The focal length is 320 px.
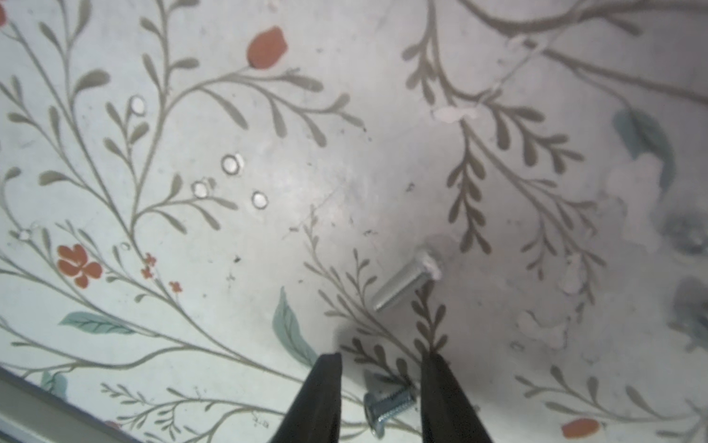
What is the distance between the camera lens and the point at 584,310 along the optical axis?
0.083m

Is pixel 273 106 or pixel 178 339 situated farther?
pixel 178 339

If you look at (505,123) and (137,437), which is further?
(137,437)

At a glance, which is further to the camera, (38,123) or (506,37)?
(38,123)

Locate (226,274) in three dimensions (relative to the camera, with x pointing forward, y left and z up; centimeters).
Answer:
(10.5, 3.9, -1.5)

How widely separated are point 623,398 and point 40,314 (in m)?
0.198

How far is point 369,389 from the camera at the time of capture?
0.356 feet

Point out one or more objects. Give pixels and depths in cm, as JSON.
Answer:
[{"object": "screw", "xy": [389, 406], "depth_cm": 10.6}, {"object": "bench", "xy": [234, 318], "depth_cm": 11.0}]

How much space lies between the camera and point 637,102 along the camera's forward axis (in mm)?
63

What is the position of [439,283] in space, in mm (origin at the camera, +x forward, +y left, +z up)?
(90, -25, -16)

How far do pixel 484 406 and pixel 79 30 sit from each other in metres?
0.154

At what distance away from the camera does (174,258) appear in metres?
0.107

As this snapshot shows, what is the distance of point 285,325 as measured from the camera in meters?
0.107

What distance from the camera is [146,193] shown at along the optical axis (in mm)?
100

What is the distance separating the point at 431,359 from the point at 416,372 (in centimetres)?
1.1

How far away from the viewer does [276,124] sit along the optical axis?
0.084 meters

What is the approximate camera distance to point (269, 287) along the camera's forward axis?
0.336 ft

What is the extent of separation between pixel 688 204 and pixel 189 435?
177mm
